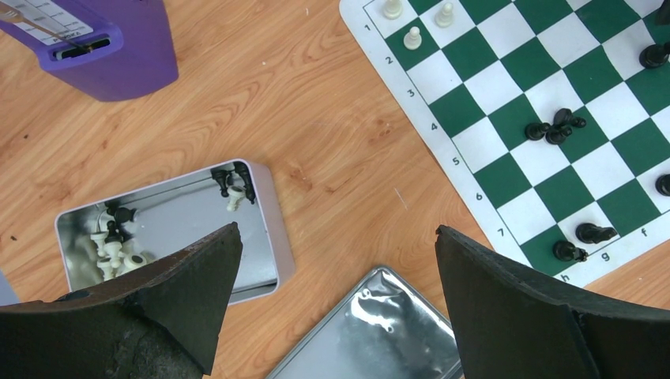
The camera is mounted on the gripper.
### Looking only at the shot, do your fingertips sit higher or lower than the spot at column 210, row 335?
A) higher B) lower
A)

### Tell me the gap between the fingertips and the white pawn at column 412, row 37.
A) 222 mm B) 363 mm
A)

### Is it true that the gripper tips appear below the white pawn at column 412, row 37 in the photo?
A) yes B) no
A)

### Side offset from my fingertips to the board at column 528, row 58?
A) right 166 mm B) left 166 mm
A)

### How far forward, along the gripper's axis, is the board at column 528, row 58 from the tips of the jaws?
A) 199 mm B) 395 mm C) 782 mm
A)

